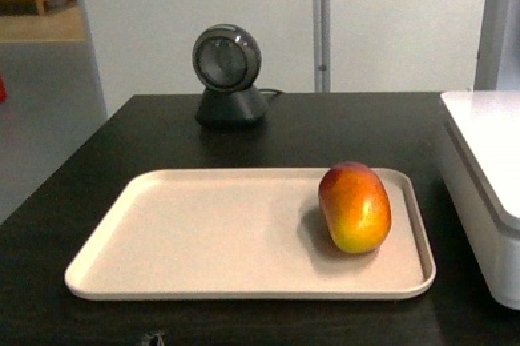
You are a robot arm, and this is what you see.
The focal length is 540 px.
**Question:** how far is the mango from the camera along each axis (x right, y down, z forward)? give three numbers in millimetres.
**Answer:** (19, -22, 456)

